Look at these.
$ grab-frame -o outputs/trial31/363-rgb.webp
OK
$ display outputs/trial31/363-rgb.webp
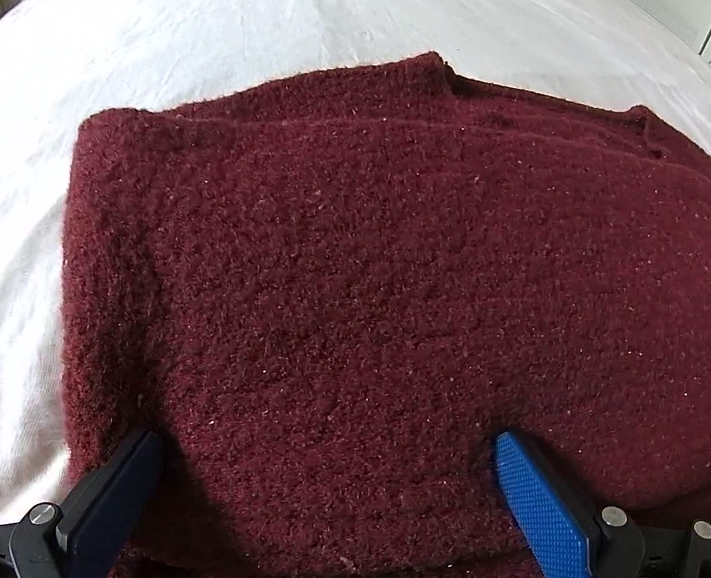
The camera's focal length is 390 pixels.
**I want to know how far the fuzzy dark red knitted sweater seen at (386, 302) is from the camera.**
11.9 centimeters

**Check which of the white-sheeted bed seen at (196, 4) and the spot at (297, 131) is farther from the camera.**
the white-sheeted bed seen at (196, 4)

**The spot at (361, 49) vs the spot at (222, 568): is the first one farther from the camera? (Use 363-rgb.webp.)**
yes

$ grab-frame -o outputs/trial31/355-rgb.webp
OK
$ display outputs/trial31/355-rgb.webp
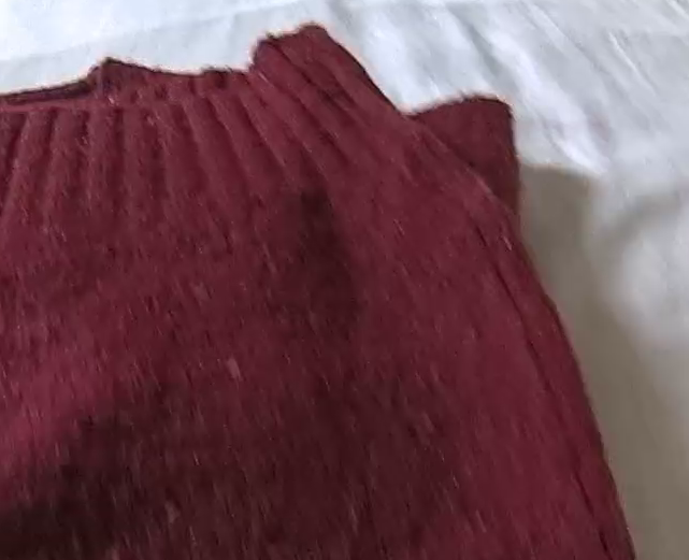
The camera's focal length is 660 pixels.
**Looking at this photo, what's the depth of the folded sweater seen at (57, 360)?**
17.7 centimeters

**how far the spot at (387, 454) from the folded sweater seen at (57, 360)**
9.6 centimeters

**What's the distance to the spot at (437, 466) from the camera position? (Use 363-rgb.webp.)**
10.1 centimeters

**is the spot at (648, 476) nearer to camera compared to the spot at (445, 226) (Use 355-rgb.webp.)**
yes

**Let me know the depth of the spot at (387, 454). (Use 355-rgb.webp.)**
17.3 centimeters

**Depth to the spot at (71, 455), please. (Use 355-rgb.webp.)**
15.6 centimeters

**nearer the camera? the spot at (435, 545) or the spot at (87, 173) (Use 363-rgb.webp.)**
the spot at (435, 545)

